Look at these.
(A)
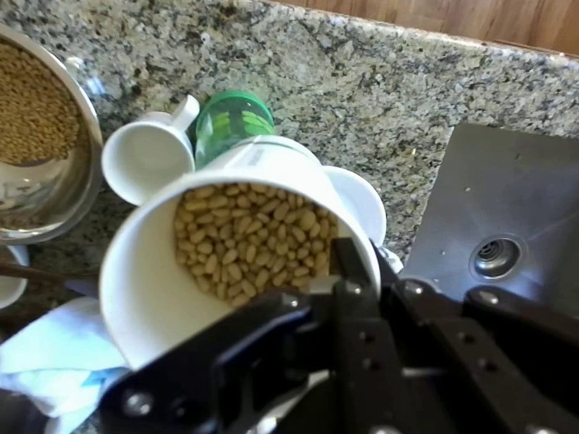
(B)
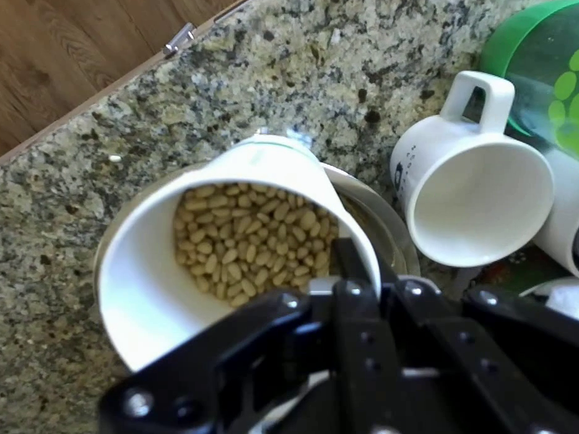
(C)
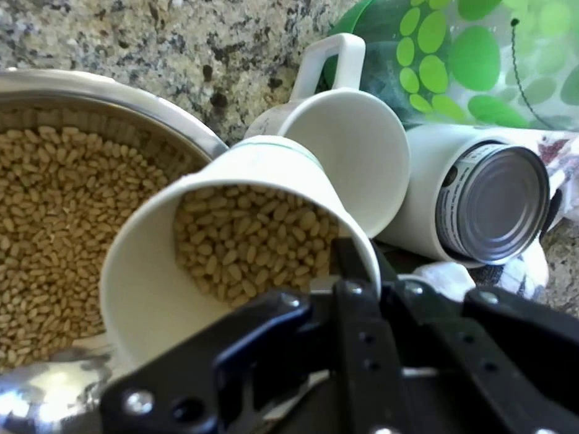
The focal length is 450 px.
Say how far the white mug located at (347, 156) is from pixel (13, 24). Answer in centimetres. 21.9 centimeters
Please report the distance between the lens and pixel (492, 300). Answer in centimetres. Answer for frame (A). 12.0 centimeters
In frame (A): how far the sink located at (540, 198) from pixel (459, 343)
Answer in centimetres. 85.0 centimeters
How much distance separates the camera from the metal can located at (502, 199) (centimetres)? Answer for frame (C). 28.4 centimeters
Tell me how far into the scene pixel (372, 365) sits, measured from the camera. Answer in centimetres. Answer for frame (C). 8.9 centimeters
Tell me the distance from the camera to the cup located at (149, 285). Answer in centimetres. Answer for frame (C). 16.7 centimeters
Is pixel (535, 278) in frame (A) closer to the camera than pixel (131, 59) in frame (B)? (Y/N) Y
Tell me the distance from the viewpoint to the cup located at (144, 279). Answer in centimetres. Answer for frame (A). 16.6 centimeters
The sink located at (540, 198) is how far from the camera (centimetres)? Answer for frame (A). 83.7 centimeters
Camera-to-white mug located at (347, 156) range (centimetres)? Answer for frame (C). 31.3 centimeters
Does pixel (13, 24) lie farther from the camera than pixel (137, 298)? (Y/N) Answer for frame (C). Y
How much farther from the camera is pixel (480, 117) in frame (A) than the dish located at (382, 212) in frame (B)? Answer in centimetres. 27.3 centimeters
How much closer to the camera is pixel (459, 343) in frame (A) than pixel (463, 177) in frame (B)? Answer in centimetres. 26.7 centimeters
